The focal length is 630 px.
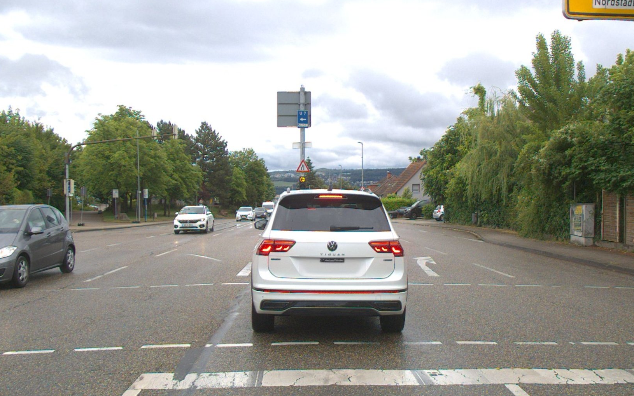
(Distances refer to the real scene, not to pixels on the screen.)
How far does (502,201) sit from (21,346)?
33.8 m

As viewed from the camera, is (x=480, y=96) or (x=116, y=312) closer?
(x=116, y=312)

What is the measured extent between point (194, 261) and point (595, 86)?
16.7 meters

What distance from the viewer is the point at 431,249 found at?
835 inches

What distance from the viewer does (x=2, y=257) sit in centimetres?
1238

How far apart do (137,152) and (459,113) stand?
33644 mm

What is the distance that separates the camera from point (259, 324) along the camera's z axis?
7088 millimetres

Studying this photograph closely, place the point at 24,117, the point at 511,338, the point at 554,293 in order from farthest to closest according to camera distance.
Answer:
1. the point at 24,117
2. the point at 554,293
3. the point at 511,338

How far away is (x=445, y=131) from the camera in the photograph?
49.5 metres

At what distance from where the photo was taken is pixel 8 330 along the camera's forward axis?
8035 mm

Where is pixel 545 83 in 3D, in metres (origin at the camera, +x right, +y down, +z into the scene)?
(9.05, -4.33, 24.78)

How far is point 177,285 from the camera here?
12120 mm

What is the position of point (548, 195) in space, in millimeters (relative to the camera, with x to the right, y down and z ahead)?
(9452, -111, 25489)

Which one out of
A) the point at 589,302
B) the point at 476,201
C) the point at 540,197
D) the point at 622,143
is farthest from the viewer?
the point at 476,201

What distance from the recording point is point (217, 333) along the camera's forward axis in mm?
7407

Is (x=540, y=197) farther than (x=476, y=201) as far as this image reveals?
No

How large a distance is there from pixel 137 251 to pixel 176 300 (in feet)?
40.2

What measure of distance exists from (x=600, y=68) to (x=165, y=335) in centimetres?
2137

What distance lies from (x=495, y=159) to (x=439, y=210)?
78.5 feet

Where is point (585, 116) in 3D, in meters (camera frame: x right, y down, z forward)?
(10.39, -2.99, 24.11)

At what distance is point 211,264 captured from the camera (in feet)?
52.8

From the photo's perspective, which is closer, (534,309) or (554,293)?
(534,309)

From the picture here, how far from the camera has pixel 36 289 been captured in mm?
12311
